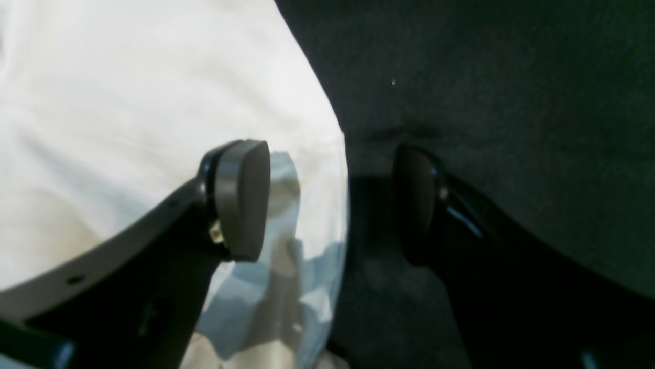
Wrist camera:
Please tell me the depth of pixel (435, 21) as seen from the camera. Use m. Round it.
That's 0.13 metres.
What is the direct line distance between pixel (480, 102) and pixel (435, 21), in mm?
45 millimetres
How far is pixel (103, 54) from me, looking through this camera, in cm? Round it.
Close to 15 centimetres.
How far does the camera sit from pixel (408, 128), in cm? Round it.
I'd say 14 centimetres.
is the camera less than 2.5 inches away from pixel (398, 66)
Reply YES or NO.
NO
